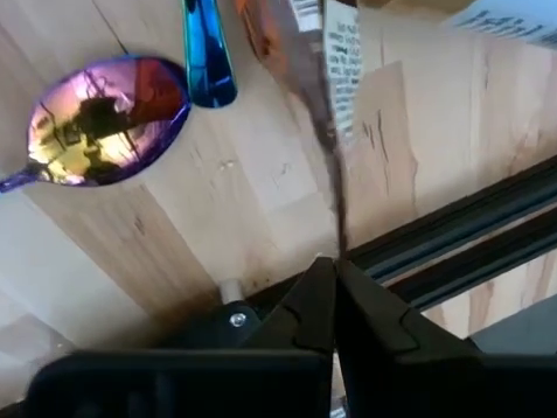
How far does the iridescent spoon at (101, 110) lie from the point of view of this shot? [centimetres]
The camera is 14.7 centimetres from the iridescent spoon at (101, 110).
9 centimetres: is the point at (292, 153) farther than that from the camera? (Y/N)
Y
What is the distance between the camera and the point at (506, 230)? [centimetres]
Somewhere near 26.8 centimetres.
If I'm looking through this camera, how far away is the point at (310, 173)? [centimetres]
Looks like 20.0 centimetres.
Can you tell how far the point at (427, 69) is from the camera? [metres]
0.182 metres, roughly.
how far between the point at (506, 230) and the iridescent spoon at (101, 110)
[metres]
Estimated: 0.268 metres.
